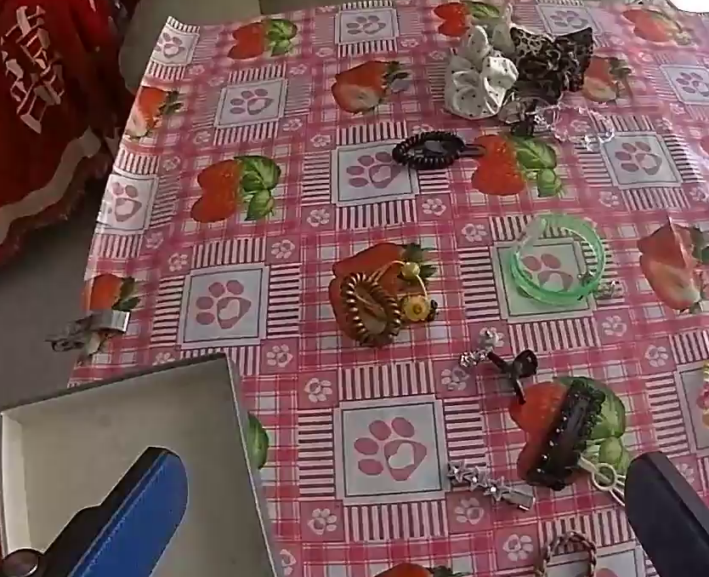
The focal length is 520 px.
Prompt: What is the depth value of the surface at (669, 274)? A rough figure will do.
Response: It's 38 centimetres away.

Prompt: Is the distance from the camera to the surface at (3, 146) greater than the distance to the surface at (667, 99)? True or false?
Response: true

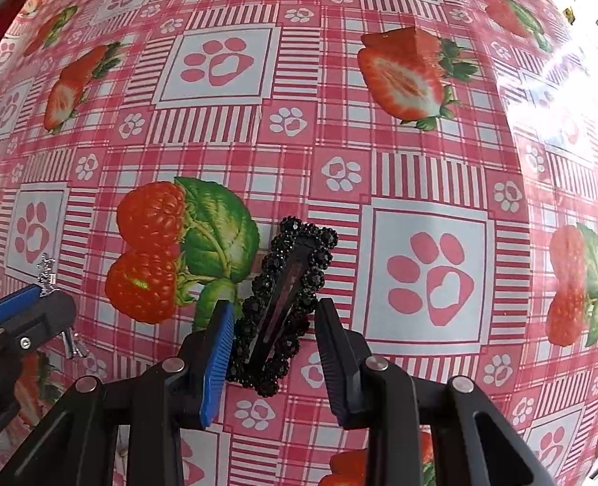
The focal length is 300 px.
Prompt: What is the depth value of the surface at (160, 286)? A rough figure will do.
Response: It's 14 centimetres away.

